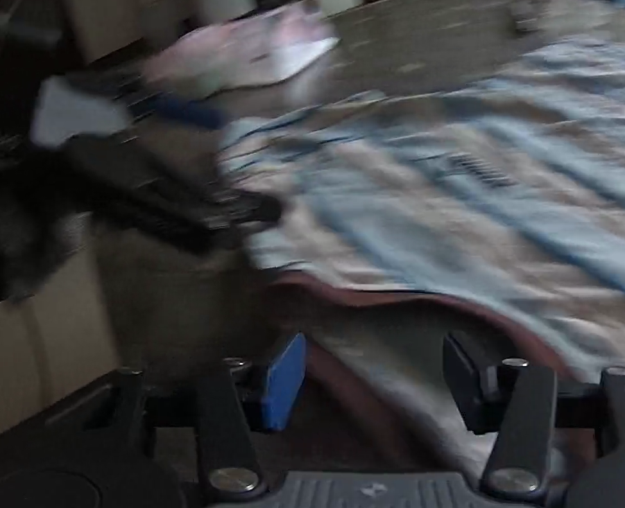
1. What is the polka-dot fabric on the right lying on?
It's striped, not polka-dot; a dark surface.
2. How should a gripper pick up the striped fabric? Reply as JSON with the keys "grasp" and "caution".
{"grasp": "pinch a loose edge or fold of the fabric", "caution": "lift slowly so it does not snag or bunch up"}
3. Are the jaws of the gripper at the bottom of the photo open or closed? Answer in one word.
Open
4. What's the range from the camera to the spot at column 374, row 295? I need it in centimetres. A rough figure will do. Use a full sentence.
The distance from the camera to the spot at column 374, row 295 is 21 centimeters.
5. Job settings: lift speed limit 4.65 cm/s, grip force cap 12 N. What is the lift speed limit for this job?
The lift speed limit is 4.65 cm/s.
